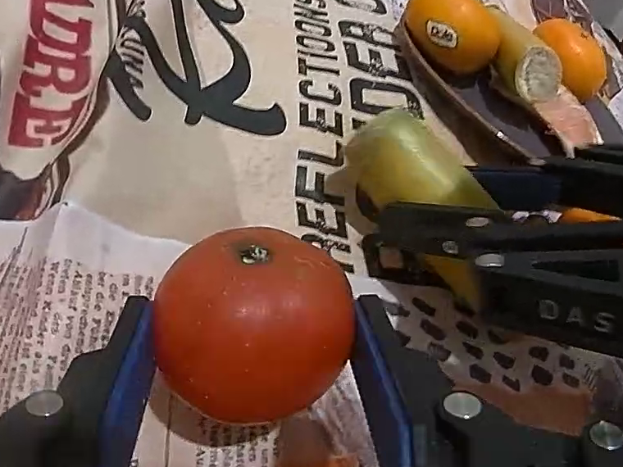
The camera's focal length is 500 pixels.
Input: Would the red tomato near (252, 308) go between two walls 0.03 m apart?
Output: nope
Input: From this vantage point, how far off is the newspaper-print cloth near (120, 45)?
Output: 21.1 cm
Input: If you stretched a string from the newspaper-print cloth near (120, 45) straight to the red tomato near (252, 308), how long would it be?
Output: 15.1 cm
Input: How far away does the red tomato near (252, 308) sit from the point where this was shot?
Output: 10.1 cm
